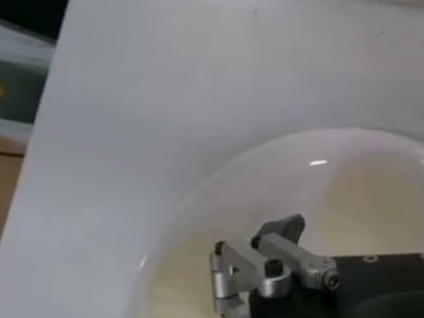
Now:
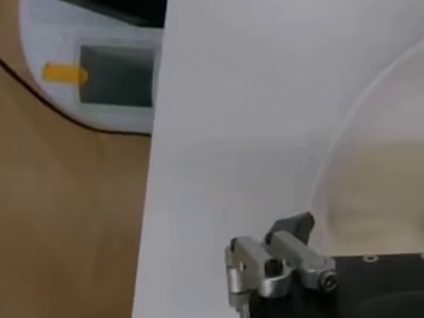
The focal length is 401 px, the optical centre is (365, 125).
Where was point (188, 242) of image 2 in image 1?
[29, 301]
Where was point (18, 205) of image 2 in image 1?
out of view
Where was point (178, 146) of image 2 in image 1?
[34, 213]
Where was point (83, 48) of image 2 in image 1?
[2, 64]
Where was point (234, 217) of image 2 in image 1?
[76, 281]
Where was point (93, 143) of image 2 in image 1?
[1, 156]
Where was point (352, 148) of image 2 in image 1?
[182, 232]
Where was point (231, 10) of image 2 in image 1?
[101, 98]
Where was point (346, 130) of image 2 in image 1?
[177, 217]
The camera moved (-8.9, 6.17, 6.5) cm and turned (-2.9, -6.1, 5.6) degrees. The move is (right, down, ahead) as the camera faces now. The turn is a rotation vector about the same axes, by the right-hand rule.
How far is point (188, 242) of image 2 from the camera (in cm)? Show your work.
Same point in image 1: (29, 301)
Lens distortion: small
Corrected for the turn = (29, 301) rotated by (2.9, 6.1, -5.6) degrees = (117, 292)
Disparity in x = 117 - 188 = -71 px
Pixels from centre = 117 - 365 = -248 px
Depth = (focal length * move right - pixels from centre * move ahead) / disparity = (401 * (-8.9) - (-248) * 6.5) / (-71) = (-3568.9 - (-1612)) / (-71) = -1956.9 / (-71) = 27.6 cm
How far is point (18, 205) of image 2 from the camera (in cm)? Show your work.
Same point in image 1: out of view, so can't triangulate
Depth by eye ≈ 101.0 cm
